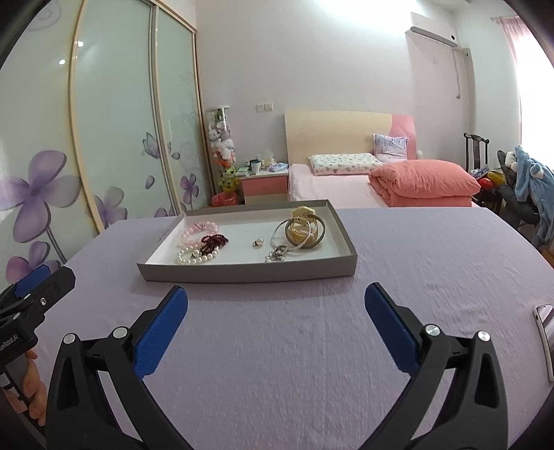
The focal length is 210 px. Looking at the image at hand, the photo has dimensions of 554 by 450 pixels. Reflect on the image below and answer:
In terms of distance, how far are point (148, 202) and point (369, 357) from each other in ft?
4.767

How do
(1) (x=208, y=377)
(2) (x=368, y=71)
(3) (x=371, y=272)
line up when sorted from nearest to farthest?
(1) (x=208, y=377) → (3) (x=371, y=272) → (2) (x=368, y=71)

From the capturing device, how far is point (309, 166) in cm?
207.1

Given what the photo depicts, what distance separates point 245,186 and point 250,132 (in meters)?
0.612

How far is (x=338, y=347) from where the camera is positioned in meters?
0.180

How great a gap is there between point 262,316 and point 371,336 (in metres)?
0.123

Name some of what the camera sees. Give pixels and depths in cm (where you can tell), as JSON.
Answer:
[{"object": "dark red bracelet", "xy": [215, 239]}, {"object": "purple tablecloth", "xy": [398, 277], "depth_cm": 25.5}, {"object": "small earring", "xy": [258, 243], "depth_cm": 36.3}, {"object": "shallow grey tray", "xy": [242, 272], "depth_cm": 26.9}]

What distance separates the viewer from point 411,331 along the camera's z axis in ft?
0.200

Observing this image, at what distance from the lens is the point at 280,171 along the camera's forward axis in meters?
1.975

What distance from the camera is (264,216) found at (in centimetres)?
44.8

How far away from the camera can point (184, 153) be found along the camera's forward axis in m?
1.689

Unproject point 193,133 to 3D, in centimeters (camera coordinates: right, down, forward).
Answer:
(-81.8, -89.7, 184.5)

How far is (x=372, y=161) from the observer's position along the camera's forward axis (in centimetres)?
174.6

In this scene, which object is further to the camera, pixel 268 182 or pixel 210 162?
pixel 210 162

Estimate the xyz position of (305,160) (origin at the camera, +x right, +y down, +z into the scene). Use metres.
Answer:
(0.299, -0.672, 2.132)

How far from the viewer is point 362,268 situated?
0.285m

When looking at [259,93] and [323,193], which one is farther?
[259,93]

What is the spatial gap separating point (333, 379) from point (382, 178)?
4.808 ft
